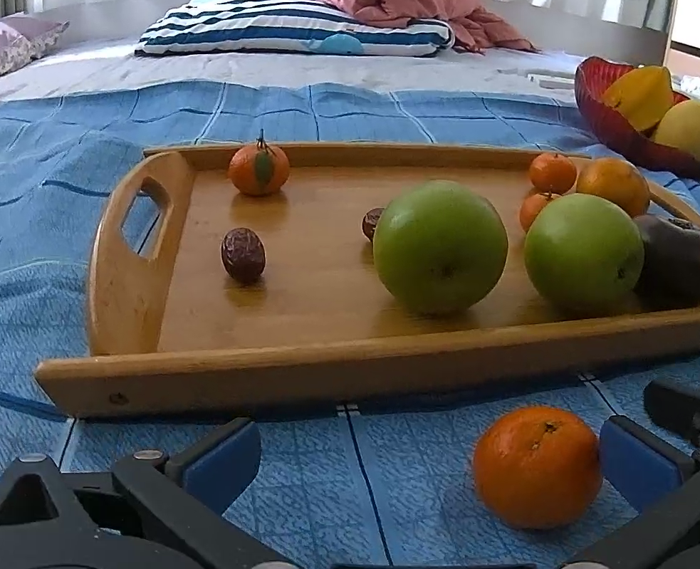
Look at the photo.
<question>From this vantage point, how far off is the spot at pixel 129,487? Answer in a sentence.</question>
<answer>The distance from the camera to the spot at pixel 129,487 comes out to 0.084 m.</answer>
<question>Of the spot at pixel 510,46 and the red bowl, is the latter farther from the camera? Write 1 for yes and 0 for no.</question>
<answer>0</answer>
<question>Let me know the depth of the spot at pixel 390,145. Answer in a sentence.</question>
<answer>The camera sees the spot at pixel 390,145 at a depth of 0.409 m.</answer>
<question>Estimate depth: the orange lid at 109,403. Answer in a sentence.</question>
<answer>This image doesn't seem to have an orange lid in it.</answer>
<question>Is a dark purple fruit visible? Write 1 for yes and 0 for no.</question>
<answer>1</answer>
<question>Give me the range from the camera to the wooden tray at 408,357. Answer in a sentence.</question>
<answer>The distance from the camera to the wooden tray at 408,357 is 0.192 m.</answer>
